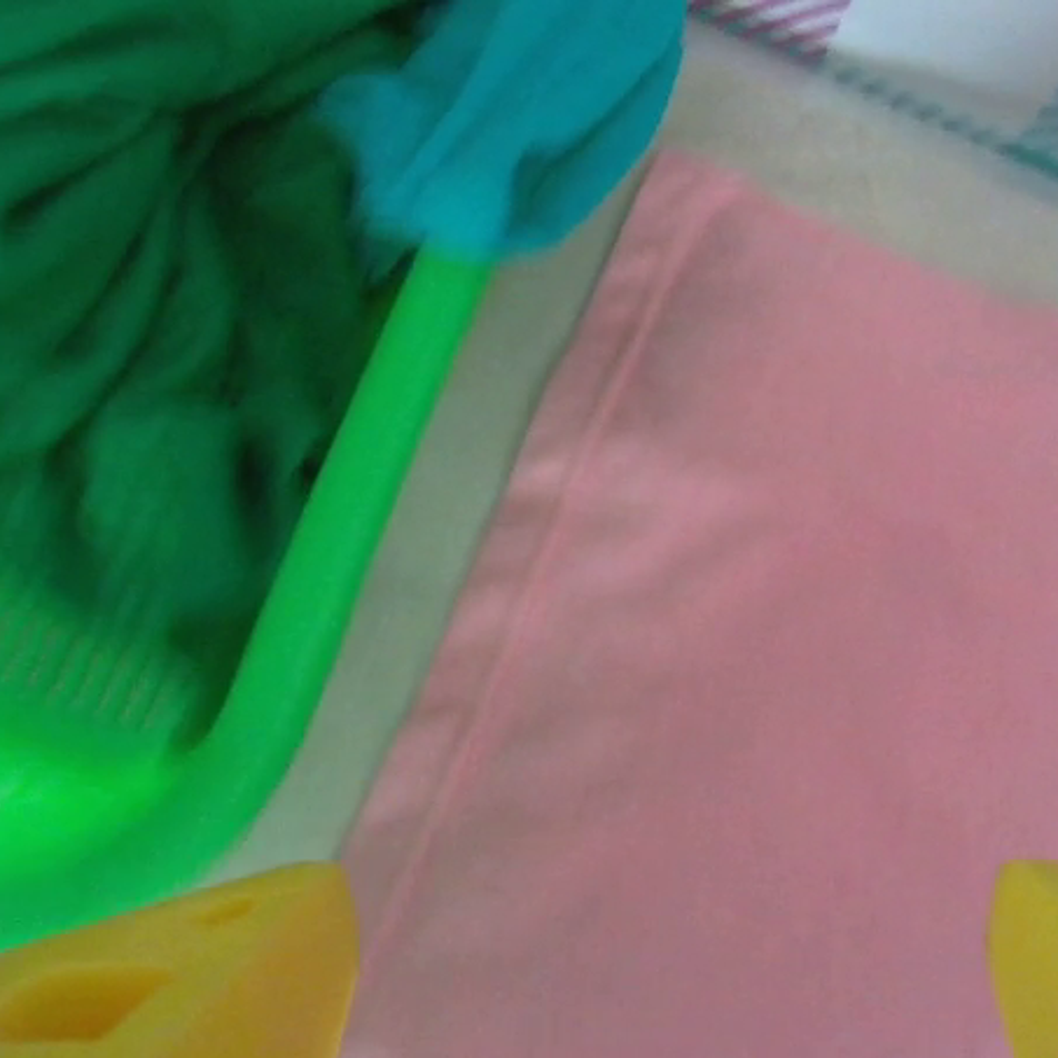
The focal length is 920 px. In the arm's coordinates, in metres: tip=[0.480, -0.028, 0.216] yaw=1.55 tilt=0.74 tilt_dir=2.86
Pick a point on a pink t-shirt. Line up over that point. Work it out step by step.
Pink t-shirt: at (912, 678)
Spot straight below the gripper: (525, 839)
Error right in the image ≈ 0.129 m
Error up in the image ≈ 0.051 m
Image right, in the arm's axes = (cos(yaw), sin(yaw)) = (cos(1.55), sin(1.55)) = (0.021, 1.000)
Image up, in the arm's axes = (-sin(yaw), cos(yaw)) = (-1.000, 0.021)
Move = error right × image right + error up × image up = 0.129 × (0.021, 1.000) + 0.051 × (-1.000, 0.021) = (-0.048, 0.130) m
Target = tip + move = (0.480, -0.028) + (-0.048, 0.130) = (0.432, 0.102) m
Length of the move = √((-0.048)² + 0.130²) = 0.139 m
Lined up before moving (within 0.02 m)? 0.139 ≥ 0.02, so no
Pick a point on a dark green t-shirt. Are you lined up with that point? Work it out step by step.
Dark green t-shirt: at (94, 302)
Spot straight below the gripper: (525, 839)
Error right in the image ≈ -0.113 m
Error up in the image ≈ 0.130 m
Image right, in the arm's axes = (cos(yaw), sin(yaw)) = (cos(1.55), sin(1.55)) = (0.021, 1.000)
Image up, in the arm's axes = (-sin(yaw), cos(yaw)) = (-1.000, 0.021)
Move = error right × image right + error up × image up = -0.113 × (0.021, 1.000) + 0.130 × (-1.000, 0.021) = (-0.132, -0.110) m
Target = tip + move = (0.480, -0.028) + (-0.132, -0.110) = (0.348, -0.138) m
Length of the move = √((-0.132)² + (-0.110)²) = 0.172 m
Lined up (within 0.02 m)? 0.172 ≥ 0.02, so no
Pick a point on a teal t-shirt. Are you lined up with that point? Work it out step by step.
Teal t-shirt: at (514, 117)
Spot straight below the gripper: (525, 839)
Error right in the image ≈ -0.015 m
Error up in the image ≈ 0.158 m
Image right, in the arm's axes = (cos(yaw), sin(yaw)) = (cos(1.55), sin(1.55)) = (0.021, 1.000)
Image up, in the arm's axes = (-sin(yaw), cos(yaw)) = (-1.000, 0.021)
Move = error right × image right + error up × image up = -0.015 × (0.021, 1.000) + 0.158 × (-1.000, 0.021) = (-0.158, -0.012) m
Target = tip + move = (0.480, -0.028) + (-0.158, -0.012) = (0.322, -0.040) m
Length of the move = √((-0.158)² + (-0.012)²) = 0.158 m
Lined up (within 0.02 m)? 0.158 ≥ 0.02, so no
